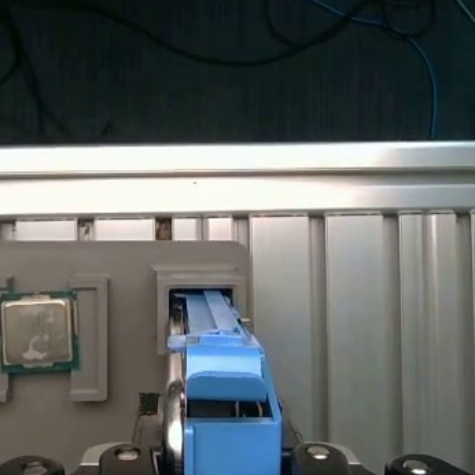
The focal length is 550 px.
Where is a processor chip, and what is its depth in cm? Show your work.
Location: (39, 338)
Endpoints: (36, 293), (40, 371)
Size in pixels = √((40 - 36)² + (371 - 293)²) = 78 px
Real size ≈ 3.7 cm
Depth = focal length · real size / size in pixels = 550 · 3.7 / 78 = 26.1 cm
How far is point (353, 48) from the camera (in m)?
1.14
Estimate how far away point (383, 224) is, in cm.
28.5
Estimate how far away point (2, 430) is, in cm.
26.3
